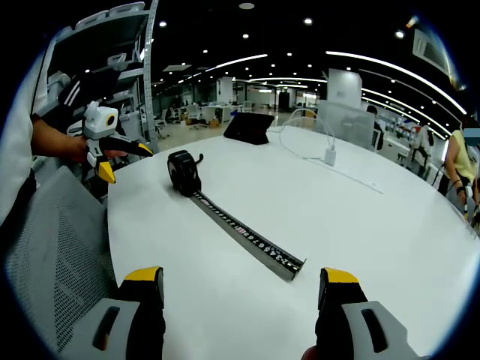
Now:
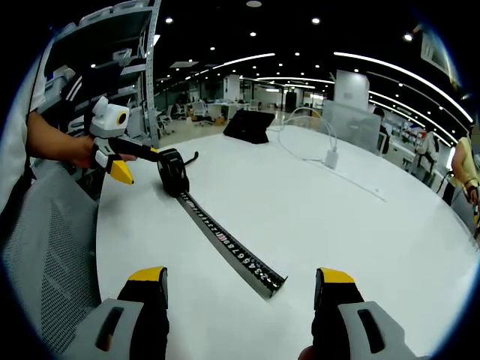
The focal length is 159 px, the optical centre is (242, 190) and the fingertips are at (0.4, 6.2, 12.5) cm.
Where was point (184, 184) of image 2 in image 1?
[197, 184]
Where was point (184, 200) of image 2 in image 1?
[198, 199]
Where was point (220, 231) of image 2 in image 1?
[238, 225]
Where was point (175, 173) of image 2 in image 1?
[188, 173]
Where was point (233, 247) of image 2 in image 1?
[253, 238]
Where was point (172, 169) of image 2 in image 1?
[185, 169]
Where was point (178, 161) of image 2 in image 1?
[191, 162]
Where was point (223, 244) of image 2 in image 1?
[243, 236]
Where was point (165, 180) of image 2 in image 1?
[176, 181]
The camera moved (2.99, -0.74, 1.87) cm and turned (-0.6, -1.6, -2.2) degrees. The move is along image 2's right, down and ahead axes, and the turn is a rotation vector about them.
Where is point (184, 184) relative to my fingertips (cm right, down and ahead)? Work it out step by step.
In image 1: (197, 184)
Lens distortion: small
With the camera's turn undone = (197, 184) rotated by (0.6, 1.6, 2.2) degrees = (202, 181)
Disparity in x = 202 - 184 = 18 px
Pixels from centre = 202 - 242 = -40 px
Depth = (focal length · move right - pixels from centre · move ahead) / disparity = (159 · 2.99 - (-40) · 1.87) / 18 = (475.41 - (-74.8)) / 18 = 550.21 / 18 = 30.6 cm
Right of the camera ≈ -11.6 cm
Down from the camera ≈ -1.1 cm
Offset = (right, down, depth) - fingertips = (-11.6, -1.1, 30.6) - (0.4, 6.2, 12.5) = (-12.0, -7.3, 18.1) cm
Would closing now pinch that exact spot? no
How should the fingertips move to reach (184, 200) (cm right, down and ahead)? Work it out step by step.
In image 1: (198, 199)
Lens distortion: too large to triangulate
Depth by eye ≈ 27.7 cm
Right of the camera ≈ -10.5 cm
Down from the camera ≈ 1.9 cm
Offset = (right, down, depth) - fingertips = (-10.5, 1.9, 27.7) - (0.4, 6.2, 12.5) = (-10.9, -4.3, 15.2) cm
Would closing now pinch that exact spot? no
